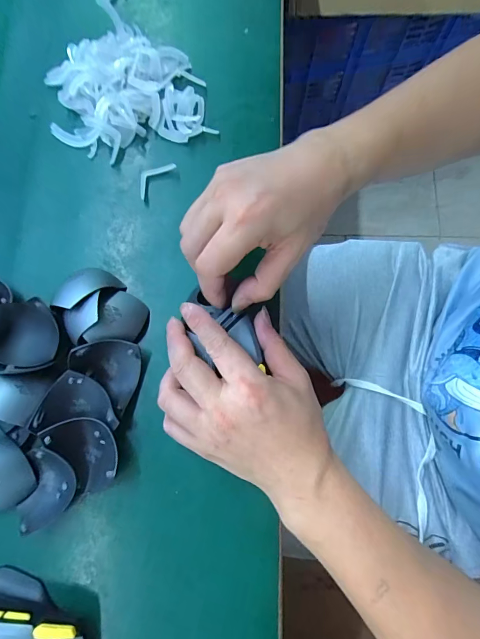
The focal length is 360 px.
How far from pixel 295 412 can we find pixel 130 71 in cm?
37.9

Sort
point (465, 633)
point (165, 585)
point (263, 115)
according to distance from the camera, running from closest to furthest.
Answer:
point (465, 633) → point (165, 585) → point (263, 115)

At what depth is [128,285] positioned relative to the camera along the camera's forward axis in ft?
1.09

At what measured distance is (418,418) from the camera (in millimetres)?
390

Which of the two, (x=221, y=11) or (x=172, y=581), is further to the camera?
(x=221, y=11)

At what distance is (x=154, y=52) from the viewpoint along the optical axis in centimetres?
37.2

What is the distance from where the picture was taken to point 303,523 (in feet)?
0.81

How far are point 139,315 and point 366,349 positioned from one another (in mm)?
265

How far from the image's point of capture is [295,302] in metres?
0.42

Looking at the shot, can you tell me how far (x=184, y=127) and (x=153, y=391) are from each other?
26.4cm

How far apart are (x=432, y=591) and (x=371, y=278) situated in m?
0.31

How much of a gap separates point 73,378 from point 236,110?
313 mm

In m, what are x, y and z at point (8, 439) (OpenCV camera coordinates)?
(-0.188, 0.097, 0.290)

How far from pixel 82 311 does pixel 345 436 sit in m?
0.30

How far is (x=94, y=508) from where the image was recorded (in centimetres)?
28.8

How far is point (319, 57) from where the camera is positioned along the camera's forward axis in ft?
2.63

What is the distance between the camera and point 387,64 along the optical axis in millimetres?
852

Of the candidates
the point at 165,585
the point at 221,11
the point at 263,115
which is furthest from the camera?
the point at 221,11

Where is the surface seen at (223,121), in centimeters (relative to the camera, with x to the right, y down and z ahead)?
(-1.7, -20.6, 37.3)

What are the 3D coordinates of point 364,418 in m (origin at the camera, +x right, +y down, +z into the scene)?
(0.139, 0.110, 0.400)

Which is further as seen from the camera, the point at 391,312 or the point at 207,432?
the point at 391,312

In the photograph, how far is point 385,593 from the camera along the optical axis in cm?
22.9
